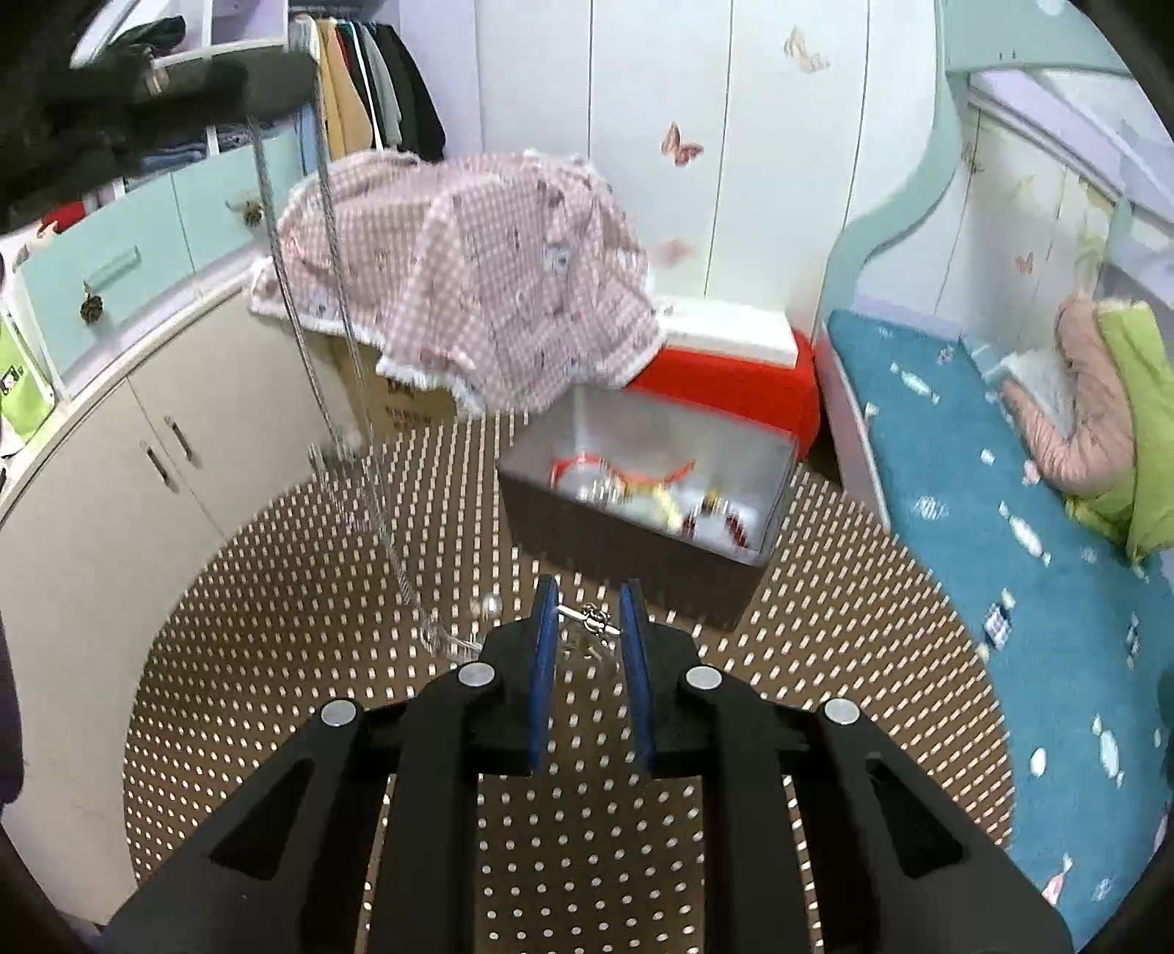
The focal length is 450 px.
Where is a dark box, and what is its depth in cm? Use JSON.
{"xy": [637, 432], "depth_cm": 28.9}
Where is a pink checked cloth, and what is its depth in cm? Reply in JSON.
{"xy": [495, 276], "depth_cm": 80.1}
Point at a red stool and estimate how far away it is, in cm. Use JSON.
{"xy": [772, 395], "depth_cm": 114.7}
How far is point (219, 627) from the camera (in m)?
0.22
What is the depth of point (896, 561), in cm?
25.3
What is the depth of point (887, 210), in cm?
94.2
